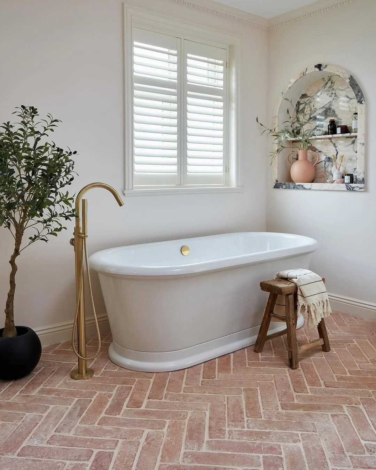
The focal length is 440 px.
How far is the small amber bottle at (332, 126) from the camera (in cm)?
415.6
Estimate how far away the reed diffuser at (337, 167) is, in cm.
416.0
